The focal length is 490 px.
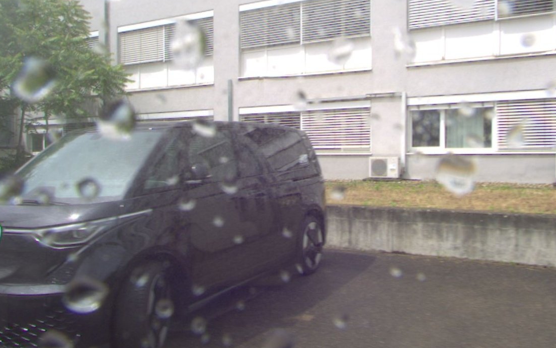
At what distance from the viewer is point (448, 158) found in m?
12.4

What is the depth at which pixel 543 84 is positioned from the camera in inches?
446

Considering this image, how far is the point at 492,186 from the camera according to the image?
11.0 meters

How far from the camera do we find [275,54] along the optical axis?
49.0ft

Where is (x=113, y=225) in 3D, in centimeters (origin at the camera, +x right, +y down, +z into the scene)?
(-123, 37, 371)

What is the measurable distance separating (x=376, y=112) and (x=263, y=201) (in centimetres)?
867

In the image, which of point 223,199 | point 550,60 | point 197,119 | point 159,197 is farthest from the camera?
point 197,119

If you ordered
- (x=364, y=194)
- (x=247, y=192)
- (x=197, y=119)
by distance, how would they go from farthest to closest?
(x=197, y=119) > (x=364, y=194) > (x=247, y=192)

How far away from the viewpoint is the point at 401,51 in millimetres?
12894

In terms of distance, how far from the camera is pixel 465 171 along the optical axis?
1224 centimetres

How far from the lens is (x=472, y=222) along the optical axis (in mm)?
7072

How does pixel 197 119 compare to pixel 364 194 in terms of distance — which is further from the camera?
pixel 197 119

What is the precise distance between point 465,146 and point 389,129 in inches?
77.3

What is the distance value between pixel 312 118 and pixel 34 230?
11.2m

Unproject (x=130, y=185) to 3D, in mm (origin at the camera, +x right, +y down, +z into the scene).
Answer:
(-1122, 85, 3745)

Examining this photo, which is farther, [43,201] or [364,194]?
[364,194]

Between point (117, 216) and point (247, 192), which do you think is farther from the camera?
point (247, 192)

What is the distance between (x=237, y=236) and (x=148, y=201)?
1335mm

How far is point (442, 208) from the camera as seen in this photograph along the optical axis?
298 inches

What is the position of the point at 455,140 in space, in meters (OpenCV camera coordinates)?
(4.56, -0.84, 12.70)

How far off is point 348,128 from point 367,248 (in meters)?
6.42

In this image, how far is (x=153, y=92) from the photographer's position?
17.1 meters

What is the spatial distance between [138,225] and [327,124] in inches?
428
